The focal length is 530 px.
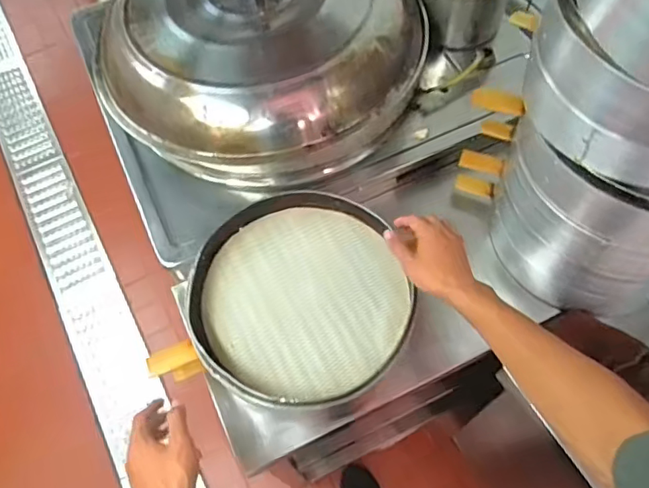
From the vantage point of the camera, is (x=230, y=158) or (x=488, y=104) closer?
(x=488, y=104)

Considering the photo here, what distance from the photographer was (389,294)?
680 mm

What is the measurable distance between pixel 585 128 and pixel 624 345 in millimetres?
350

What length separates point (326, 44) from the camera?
79.1cm

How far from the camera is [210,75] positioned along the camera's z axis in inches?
31.77

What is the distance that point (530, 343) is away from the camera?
19.36 inches

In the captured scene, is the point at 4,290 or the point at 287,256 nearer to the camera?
the point at 287,256

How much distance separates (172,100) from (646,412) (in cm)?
66.9

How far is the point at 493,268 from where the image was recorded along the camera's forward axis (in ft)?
2.82

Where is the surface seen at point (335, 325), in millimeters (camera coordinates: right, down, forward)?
(14, 104, 676)

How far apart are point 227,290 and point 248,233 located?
0.290 ft

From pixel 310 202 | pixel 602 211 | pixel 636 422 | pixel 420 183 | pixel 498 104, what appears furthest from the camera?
pixel 420 183

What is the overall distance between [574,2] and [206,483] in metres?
1.37

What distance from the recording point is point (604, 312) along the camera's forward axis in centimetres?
74.8

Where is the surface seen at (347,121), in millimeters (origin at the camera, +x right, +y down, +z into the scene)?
(34, -184, 798)

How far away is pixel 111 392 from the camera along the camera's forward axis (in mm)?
1548

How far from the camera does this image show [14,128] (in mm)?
1961

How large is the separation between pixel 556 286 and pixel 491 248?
12.7cm

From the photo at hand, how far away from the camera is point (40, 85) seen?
209.3 centimetres

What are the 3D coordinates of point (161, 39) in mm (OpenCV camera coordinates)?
(-242, -303, 786)

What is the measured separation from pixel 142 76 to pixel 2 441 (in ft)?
4.24

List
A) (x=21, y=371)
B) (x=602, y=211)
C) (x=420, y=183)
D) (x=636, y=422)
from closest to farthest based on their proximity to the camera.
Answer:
(x=636, y=422) < (x=602, y=211) < (x=420, y=183) < (x=21, y=371)

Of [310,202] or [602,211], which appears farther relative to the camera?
[310,202]
